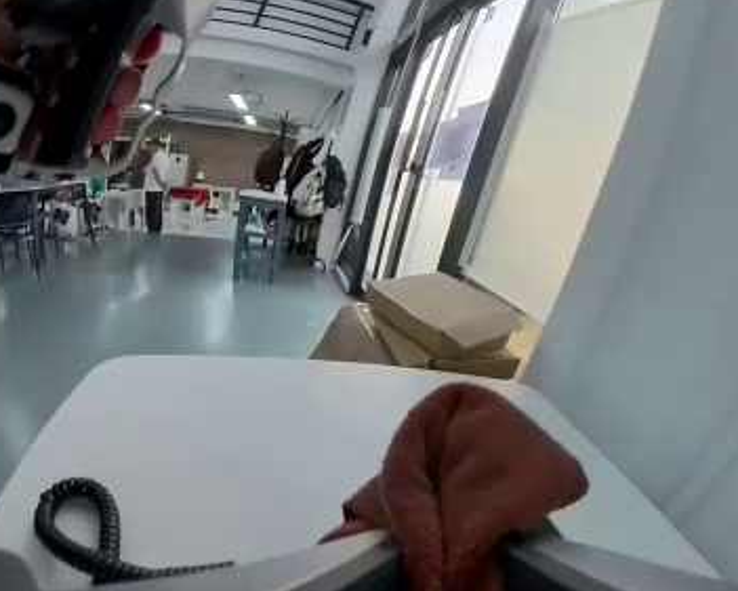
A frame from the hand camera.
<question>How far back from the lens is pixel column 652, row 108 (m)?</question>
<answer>That's 0.369 metres.</answer>
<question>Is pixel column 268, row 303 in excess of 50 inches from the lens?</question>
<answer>Yes</answer>
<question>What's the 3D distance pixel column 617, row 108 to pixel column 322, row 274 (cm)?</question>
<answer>approx 301.6 centimetres</answer>
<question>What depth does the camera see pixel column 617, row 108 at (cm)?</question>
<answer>The depth is 76.6 centimetres.</answer>
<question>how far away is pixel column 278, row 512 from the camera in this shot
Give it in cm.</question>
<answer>Somewhere near 19.0 centimetres.</answer>
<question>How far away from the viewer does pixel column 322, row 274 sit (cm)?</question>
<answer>Roughly 350.0 centimetres from the viewpoint.</answer>
